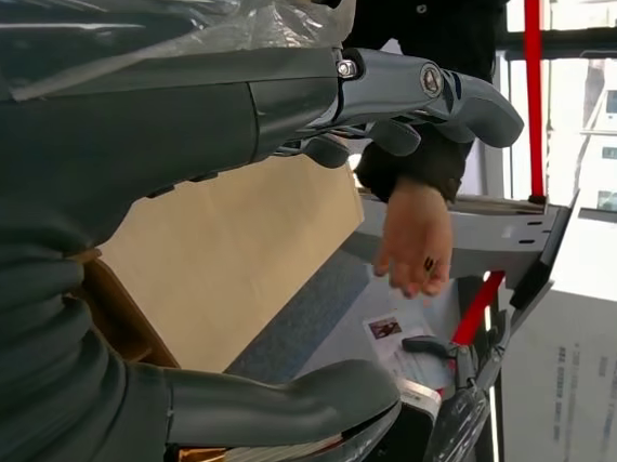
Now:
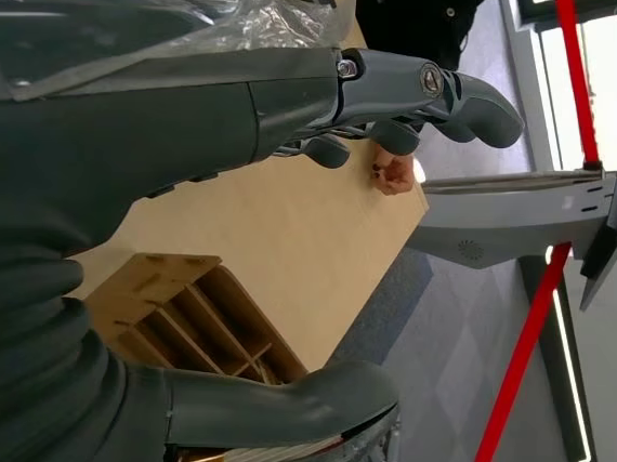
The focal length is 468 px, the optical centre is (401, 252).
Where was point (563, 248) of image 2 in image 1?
[497, 275]
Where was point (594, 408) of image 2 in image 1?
[509, 431]
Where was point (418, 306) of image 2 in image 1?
[349, 311]
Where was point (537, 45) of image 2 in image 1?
[505, 73]
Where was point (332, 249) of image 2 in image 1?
[252, 248]
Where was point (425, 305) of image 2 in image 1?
[357, 311]
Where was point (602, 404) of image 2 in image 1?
[517, 427]
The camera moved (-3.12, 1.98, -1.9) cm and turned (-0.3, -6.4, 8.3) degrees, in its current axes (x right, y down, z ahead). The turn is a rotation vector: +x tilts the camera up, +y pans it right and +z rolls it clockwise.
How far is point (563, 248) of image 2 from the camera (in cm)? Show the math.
Match in image 1: (497, 275)
Lens distortion: small
Without the rotation = (497, 275) rotated by (0.3, 6.4, -8.3) degrees = (555, 255)
Shift in x = 555 - 563 = -8 px, too small to triangulate
Estimated depth ≈ 135.9 cm
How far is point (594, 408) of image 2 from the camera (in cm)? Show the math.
Match in image 1: (509, 431)
Lens distortion: small
Without the rotation = (509, 431) rotated by (0.3, 6.4, -8.3) degrees = (591, 413)
Shift in y = 413 - 408 = 5 px, too small to triangulate
Estimated depth ≈ 335.8 cm
